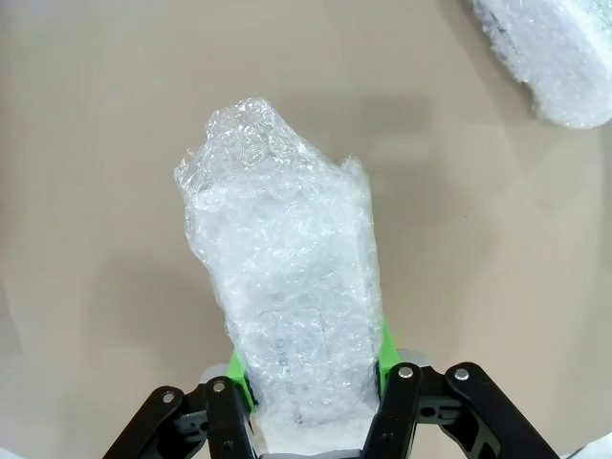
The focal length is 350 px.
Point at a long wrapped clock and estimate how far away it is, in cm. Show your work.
Position in the image: (287, 287)
Endpoints: (214, 290), (376, 258)
Apparent size = √((376 − 214)² + (290 − 258)²) = 165 px
Actual size ≈ 5.4 cm
Distance = focal length × actual size ÷ apparent size = 350 × 5.4 ÷ 165 = 11.5 cm
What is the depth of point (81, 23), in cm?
16.0
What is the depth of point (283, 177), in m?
0.099
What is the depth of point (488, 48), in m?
0.161
